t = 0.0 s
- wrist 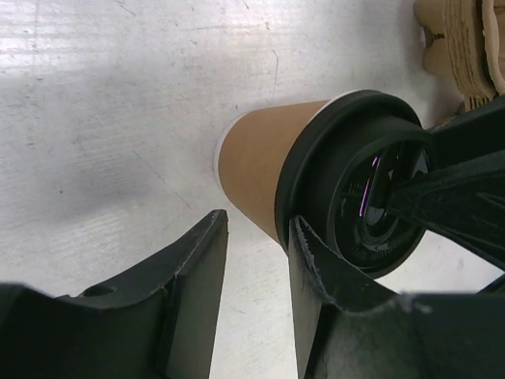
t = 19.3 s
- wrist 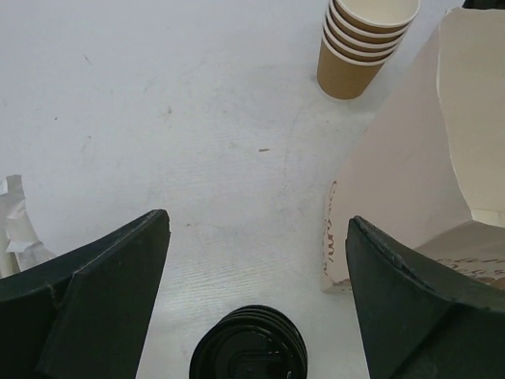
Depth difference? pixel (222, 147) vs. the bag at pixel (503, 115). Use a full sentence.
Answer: Compared with the bag at pixel (503, 115), pixel (222, 147) is farther from the lens by 7.1 in.
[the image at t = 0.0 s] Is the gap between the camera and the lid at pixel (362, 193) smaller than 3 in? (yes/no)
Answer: No
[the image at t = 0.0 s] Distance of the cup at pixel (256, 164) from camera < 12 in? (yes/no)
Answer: Yes
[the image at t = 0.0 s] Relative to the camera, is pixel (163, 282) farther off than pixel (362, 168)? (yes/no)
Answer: No
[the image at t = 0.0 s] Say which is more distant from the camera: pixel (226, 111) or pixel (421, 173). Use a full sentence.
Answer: Comparing how far pixel (226, 111) and pixel (421, 173) are from the camera, the farther is pixel (226, 111).
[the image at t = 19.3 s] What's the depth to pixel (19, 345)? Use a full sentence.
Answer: Along the camera's viewing axis, pixel (19, 345) is 2.6 in out.
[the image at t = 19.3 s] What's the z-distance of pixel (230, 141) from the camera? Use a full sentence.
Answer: From where the picture was taken, pixel (230, 141) is about 17.7 in away.
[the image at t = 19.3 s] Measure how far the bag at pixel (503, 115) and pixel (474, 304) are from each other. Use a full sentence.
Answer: The straight-line distance between the bag at pixel (503, 115) and pixel (474, 304) is 10.2 in.
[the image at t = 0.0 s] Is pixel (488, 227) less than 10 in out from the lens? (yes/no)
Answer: Yes
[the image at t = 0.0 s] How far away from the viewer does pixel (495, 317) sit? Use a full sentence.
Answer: From the lens, pixel (495, 317) is about 1.2 in away.
